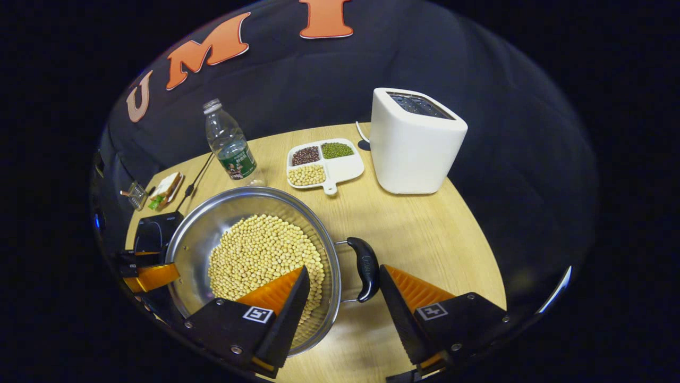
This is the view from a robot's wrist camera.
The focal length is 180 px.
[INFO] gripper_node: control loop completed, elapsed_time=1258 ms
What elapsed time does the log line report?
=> 1258 ms
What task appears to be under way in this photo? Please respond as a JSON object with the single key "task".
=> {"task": "handling a metal pot of yellow beans with a gripper"}
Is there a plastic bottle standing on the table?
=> Yes, a clear plastic bottle is standing on the table.
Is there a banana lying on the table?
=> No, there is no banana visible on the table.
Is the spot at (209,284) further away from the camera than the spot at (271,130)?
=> nope
